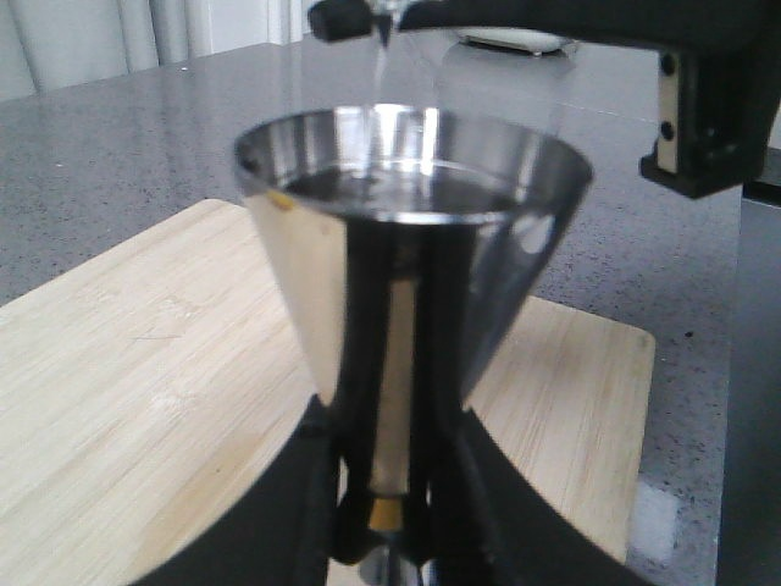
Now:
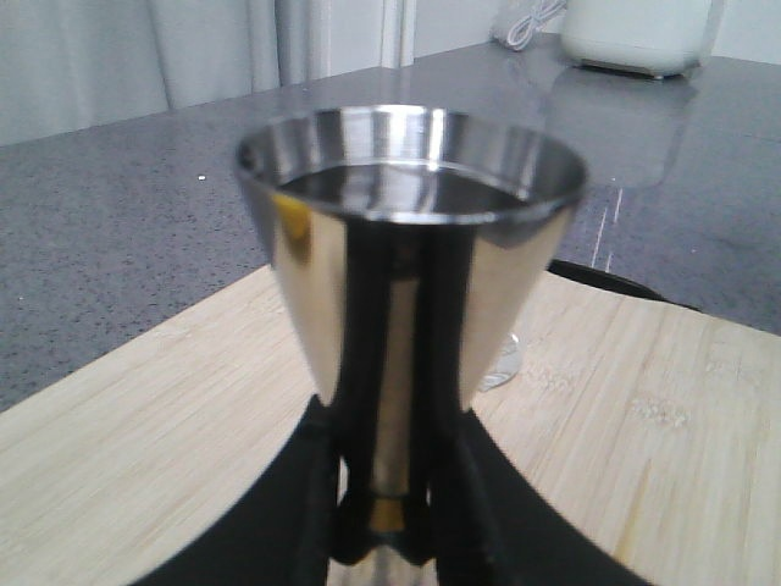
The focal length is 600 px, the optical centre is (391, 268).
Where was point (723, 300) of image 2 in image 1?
hidden
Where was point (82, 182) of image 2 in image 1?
out of view
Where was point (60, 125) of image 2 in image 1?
out of view
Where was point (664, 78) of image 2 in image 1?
[542, 54]
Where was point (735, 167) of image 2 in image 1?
[579, 143]
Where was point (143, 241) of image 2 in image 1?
out of view
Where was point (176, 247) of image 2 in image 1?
[21, 236]
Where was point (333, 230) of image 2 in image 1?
moved
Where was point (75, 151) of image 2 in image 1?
out of view
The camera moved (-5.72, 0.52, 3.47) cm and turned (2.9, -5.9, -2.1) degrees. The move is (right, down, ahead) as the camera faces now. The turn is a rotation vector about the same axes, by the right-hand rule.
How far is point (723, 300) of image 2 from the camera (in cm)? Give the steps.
Same point in image 1: hidden, so can't triangulate
Depth by eye ≈ 33.4 cm
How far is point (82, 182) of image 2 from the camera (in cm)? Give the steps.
Same point in image 1: out of view, so can't triangulate
Depth by eye ≈ 42.7 cm
